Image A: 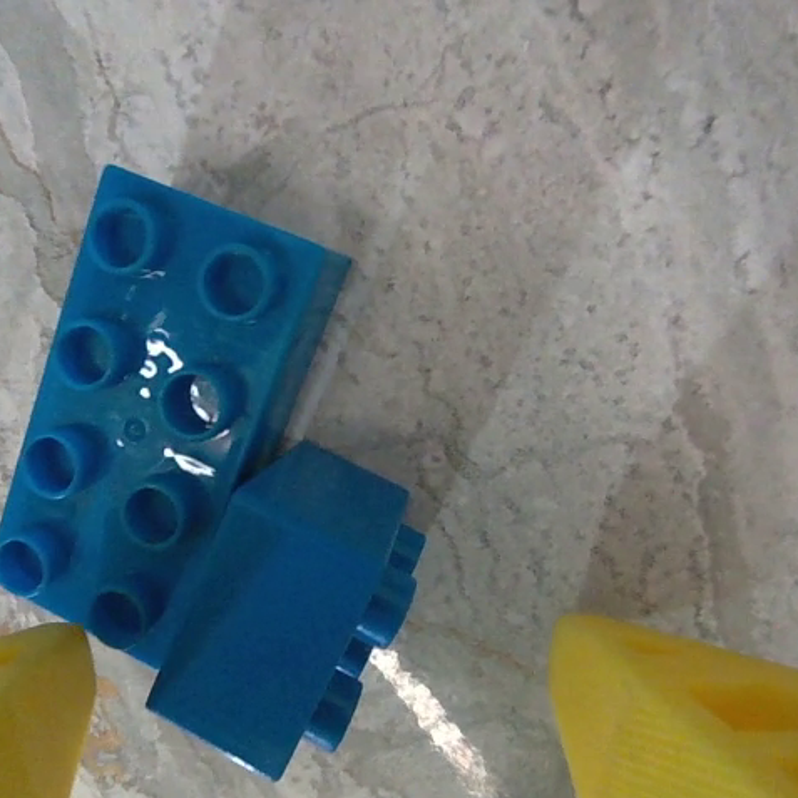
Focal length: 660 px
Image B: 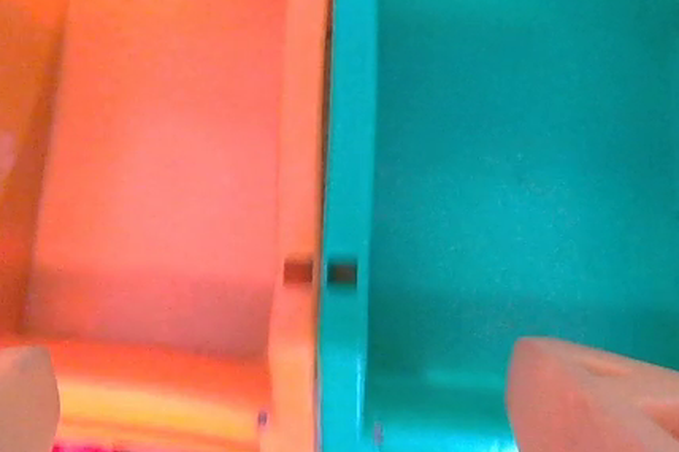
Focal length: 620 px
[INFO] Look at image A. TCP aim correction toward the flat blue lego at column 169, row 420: Left by 19 mm, up by 34 mm.
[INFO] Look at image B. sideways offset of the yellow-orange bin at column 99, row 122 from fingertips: Left by 66 mm.
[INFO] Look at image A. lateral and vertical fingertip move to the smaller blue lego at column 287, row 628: Left by 4 mm, up by 17 mm.
